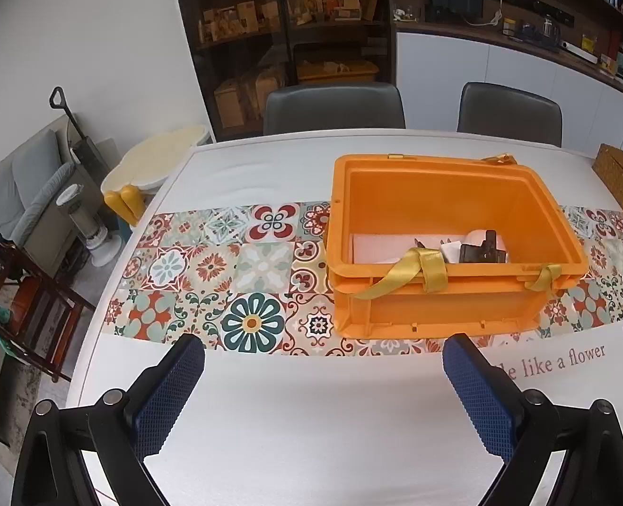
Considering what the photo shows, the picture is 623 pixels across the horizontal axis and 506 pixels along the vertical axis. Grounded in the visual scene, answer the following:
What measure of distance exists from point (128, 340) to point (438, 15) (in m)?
1.559

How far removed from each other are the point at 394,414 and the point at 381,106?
2.315ft

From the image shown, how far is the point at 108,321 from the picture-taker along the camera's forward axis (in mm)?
410

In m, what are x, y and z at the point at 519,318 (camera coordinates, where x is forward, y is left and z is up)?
(0.308, -0.276, -0.087)

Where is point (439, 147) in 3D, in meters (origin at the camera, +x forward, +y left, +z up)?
(0.634, -0.314, 0.262)

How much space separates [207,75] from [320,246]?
1.132m

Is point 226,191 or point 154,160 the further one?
point 154,160

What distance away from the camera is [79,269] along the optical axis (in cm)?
161.3

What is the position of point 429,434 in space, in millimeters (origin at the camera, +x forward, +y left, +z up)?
(262, -131, -205)

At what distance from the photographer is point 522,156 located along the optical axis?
1.939 feet

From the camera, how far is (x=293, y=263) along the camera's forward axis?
0.449 m

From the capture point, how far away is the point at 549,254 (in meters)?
0.274

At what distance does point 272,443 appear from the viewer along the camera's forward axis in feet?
0.917

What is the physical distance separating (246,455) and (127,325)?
288 mm

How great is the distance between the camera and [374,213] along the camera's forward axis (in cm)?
41.5

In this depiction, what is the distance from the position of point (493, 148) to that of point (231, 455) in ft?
2.766

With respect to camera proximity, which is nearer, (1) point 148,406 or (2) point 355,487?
(1) point 148,406

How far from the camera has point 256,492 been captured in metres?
0.239

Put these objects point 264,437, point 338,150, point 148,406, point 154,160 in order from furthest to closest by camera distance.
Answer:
point 154,160
point 338,150
point 264,437
point 148,406

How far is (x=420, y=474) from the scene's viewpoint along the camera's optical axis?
0.234 meters

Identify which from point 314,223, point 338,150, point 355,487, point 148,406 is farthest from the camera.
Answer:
point 338,150

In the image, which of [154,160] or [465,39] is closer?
[465,39]

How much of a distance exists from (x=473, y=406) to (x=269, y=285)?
0.369 meters
